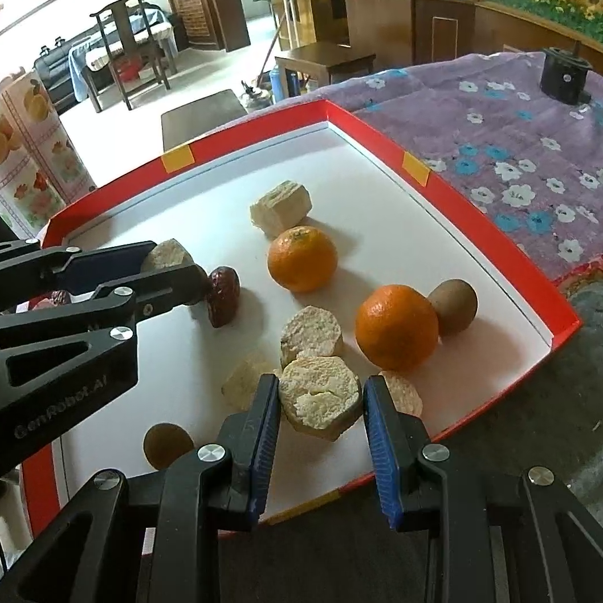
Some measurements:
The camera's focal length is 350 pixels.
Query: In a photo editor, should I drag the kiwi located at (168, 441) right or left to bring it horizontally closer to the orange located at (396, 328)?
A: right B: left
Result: A
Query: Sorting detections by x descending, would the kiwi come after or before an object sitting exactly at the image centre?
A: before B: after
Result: B
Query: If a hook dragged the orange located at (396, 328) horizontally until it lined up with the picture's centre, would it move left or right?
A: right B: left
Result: B
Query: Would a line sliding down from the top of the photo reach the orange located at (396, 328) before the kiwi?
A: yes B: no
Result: A
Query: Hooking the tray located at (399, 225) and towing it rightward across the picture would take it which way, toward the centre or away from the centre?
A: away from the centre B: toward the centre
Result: A
